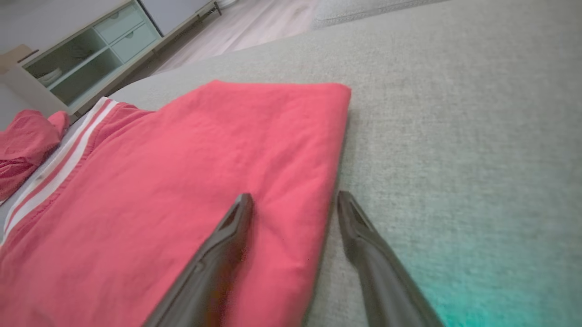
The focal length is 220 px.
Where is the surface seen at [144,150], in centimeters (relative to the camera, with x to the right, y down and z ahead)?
(-9.3, -2.0, 14.1)

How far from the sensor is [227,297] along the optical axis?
0.257 feet

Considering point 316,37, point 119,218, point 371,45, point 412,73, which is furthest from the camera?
point 316,37

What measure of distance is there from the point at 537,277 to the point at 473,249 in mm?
18

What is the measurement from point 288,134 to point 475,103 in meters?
0.092

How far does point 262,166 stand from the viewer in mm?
110

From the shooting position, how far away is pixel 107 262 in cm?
10.0

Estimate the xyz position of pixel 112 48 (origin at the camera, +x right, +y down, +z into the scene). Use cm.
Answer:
(-131.7, -98.1, 158.6)

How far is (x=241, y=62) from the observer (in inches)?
10.00

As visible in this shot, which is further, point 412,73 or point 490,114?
point 412,73

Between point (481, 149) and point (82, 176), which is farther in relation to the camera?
point (82, 176)

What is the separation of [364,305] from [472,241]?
0.043 metres

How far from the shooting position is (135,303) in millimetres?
87

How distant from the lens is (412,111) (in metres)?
0.115

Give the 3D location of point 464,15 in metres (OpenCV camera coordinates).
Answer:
(0.134, -0.129, 0.165)

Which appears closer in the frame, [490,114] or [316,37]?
[490,114]

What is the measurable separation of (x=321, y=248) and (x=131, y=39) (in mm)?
2337

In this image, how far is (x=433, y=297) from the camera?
0.228 ft

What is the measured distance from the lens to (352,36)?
0.658ft

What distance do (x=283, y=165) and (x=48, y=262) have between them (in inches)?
5.37

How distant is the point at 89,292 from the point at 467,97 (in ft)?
0.656

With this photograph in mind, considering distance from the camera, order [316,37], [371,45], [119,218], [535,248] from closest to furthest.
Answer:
[535,248] < [119,218] < [371,45] < [316,37]

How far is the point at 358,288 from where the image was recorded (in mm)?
79
